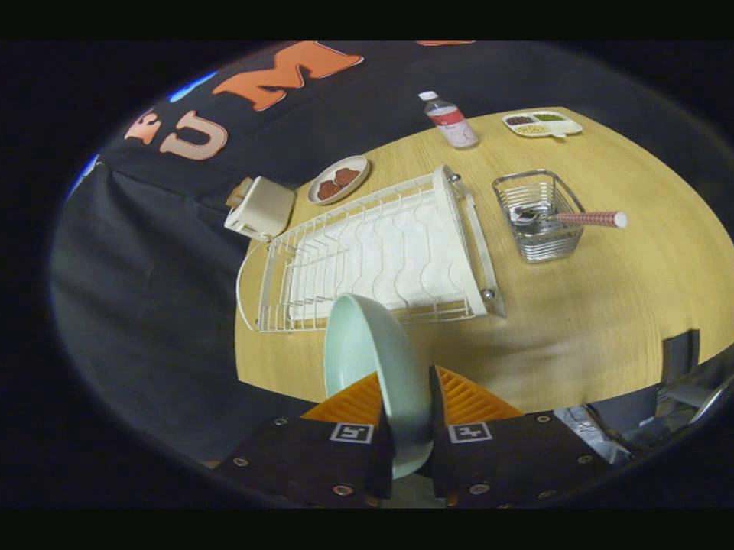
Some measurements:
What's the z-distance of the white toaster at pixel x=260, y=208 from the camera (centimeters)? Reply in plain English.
Roughly 62.9 cm.

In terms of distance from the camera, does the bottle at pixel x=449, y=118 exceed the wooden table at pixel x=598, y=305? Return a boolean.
True

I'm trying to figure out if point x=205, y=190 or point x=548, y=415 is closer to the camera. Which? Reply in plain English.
Point x=548, y=415 is closest.

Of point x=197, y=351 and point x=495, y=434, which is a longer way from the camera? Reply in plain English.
Point x=197, y=351 is more distant.

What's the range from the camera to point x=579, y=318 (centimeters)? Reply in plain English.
It's 20.2 cm away.

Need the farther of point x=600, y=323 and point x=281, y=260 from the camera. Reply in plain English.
That would be point x=281, y=260.

